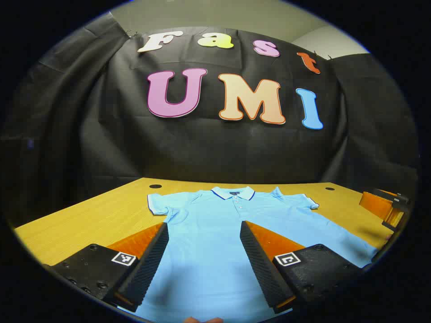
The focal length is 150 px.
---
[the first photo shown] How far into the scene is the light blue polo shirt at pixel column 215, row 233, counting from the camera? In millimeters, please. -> 243 mm
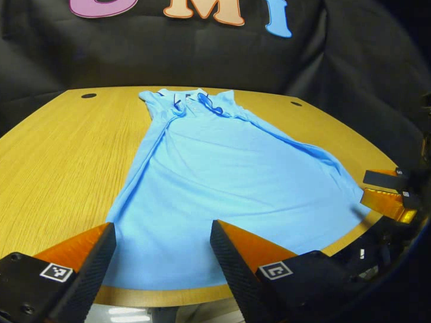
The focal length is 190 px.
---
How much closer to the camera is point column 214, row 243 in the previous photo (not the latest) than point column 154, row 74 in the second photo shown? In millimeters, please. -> 411 mm
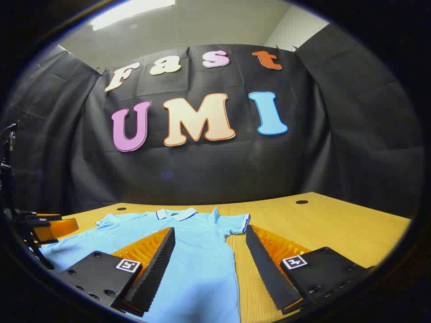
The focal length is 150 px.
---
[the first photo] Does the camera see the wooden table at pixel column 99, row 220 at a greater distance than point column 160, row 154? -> no
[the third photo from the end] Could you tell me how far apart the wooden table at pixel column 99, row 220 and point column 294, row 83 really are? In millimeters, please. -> 1094 mm
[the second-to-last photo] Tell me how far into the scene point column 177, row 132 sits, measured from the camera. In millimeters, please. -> 347 mm
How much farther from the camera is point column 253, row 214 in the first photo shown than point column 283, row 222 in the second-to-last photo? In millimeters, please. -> 116 mm
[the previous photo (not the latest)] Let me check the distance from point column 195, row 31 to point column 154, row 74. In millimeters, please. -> 260 mm
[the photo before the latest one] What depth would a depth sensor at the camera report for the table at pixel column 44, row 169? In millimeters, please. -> 192 mm
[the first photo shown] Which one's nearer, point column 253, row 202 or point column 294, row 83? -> point column 253, row 202
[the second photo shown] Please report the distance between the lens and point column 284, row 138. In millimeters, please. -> 387 mm
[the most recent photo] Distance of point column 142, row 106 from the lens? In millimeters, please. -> 711 mm
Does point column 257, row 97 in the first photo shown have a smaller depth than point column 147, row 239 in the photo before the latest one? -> no
